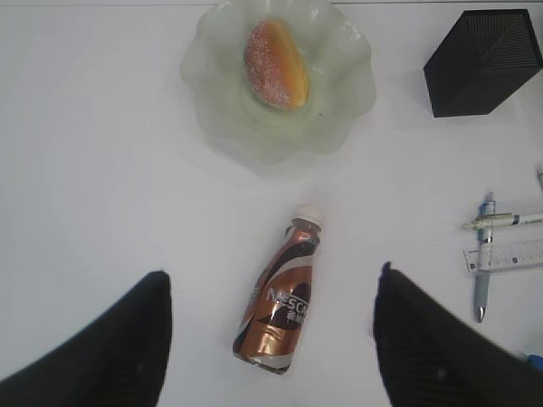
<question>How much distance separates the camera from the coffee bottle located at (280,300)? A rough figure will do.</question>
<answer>0.42 meters.</answer>
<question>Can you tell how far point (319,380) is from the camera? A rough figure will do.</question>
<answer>0.46 meters.</answer>
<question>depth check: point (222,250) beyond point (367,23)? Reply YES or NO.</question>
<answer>NO.</answer>
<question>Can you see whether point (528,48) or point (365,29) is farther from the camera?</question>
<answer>Point (365,29).</answer>
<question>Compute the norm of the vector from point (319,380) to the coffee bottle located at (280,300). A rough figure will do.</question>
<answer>0.10 meters.</answer>
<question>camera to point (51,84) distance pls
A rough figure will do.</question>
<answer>0.53 meters.</answer>
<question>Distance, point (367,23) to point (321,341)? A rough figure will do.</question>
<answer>0.40 meters.</answer>
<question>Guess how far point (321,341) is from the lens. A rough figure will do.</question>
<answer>0.47 meters.</answer>
